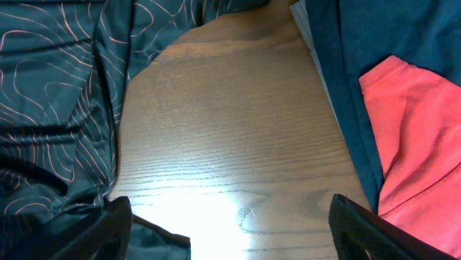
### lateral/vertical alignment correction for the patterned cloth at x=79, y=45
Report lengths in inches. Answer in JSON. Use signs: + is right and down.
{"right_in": -7.1, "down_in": -1.8}

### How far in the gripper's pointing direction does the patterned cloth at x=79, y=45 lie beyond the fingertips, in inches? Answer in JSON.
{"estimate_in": 8.7}

